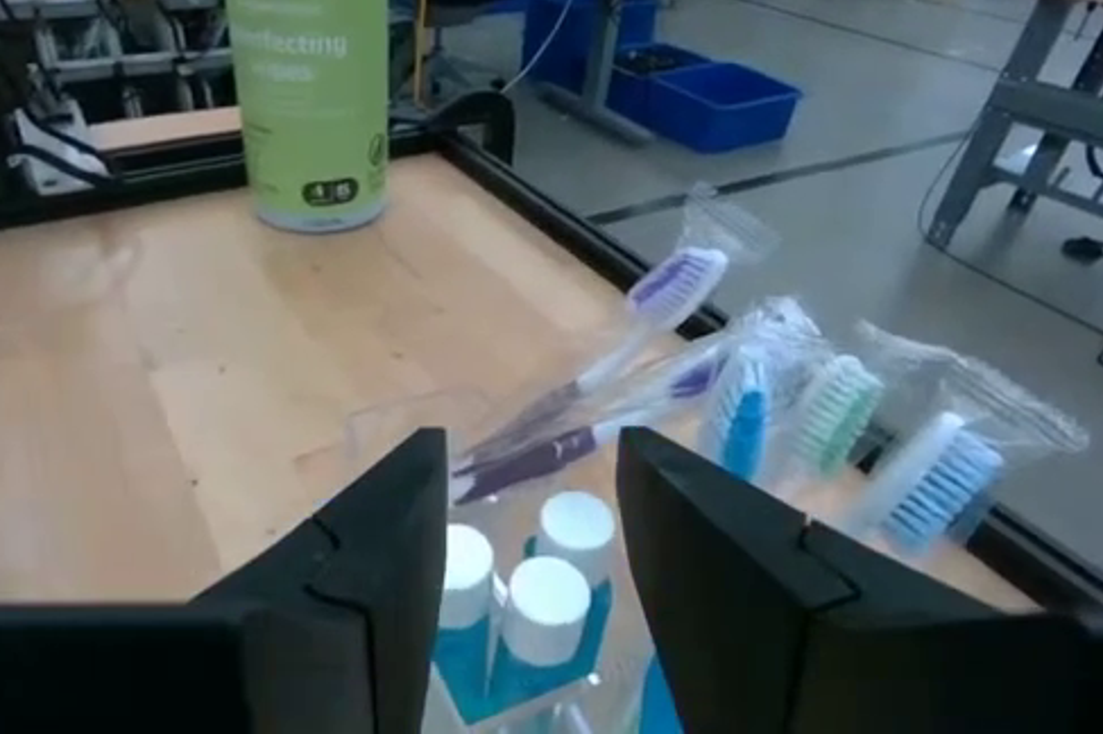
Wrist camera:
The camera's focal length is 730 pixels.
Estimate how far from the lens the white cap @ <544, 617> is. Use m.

0.193

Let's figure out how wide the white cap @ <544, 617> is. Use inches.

0.8

